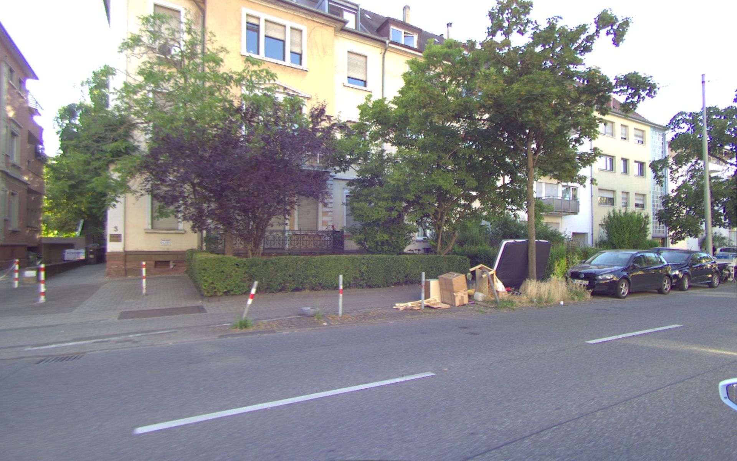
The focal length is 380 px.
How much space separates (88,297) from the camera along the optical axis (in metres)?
10.1

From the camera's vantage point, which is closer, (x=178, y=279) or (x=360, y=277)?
(x=360, y=277)

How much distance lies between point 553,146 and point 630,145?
91.6ft

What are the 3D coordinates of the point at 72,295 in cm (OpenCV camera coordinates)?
(-821, 165, 1039)

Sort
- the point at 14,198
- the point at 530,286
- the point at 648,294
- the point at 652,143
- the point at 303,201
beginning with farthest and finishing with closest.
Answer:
the point at 652,143 > the point at 14,198 > the point at 303,201 > the point at 648,294 > the point at 530,286

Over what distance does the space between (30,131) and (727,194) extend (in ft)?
134

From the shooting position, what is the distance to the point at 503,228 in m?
22.0

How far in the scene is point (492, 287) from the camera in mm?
10706

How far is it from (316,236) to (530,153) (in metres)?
10.2

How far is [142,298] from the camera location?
9824 millimetres

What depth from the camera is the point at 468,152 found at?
12618mm

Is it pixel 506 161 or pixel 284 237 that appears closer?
pixel 506 161

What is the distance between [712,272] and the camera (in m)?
15.5

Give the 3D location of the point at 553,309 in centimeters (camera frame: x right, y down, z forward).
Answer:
(441, 178, 916)

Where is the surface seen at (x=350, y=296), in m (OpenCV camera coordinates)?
(-0.59, 1.72, 10.85)

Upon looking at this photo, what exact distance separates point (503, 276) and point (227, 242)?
9521mm

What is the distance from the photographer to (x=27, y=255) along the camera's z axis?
82.5 feet

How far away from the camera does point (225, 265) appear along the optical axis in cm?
993

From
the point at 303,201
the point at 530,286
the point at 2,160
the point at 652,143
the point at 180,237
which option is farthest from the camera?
the point at 652,143

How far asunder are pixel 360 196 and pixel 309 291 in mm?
3956

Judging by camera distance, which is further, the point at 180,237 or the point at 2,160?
the point at 2,160

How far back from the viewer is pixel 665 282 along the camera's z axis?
1327 centimetres

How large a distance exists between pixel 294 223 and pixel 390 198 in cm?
627
